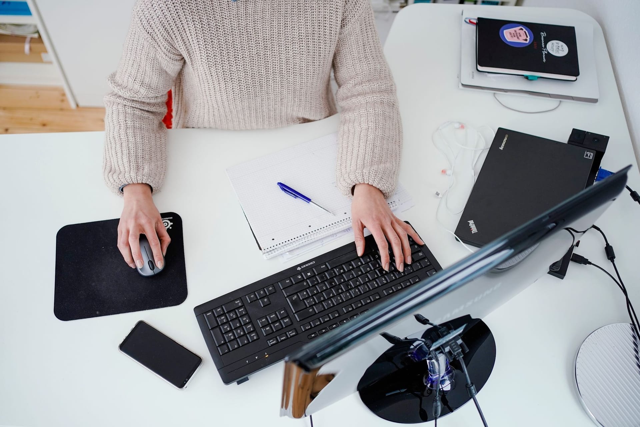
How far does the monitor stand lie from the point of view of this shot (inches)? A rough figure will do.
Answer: Around 44 inches
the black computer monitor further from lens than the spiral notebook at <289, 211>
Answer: No
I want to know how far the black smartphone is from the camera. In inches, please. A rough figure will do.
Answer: Around 44 inches
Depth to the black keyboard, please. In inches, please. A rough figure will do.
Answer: Around 46 inches
